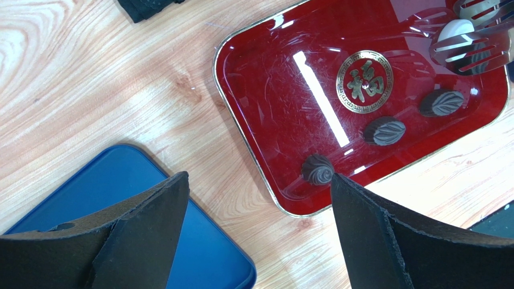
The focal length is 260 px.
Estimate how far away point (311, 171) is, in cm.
23.4
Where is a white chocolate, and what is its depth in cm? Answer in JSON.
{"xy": [456, 29], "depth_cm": 22.2}
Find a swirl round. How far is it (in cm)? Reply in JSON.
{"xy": [317, 169], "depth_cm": 23.0}
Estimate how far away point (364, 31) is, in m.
0.224
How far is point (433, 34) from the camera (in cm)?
23.3
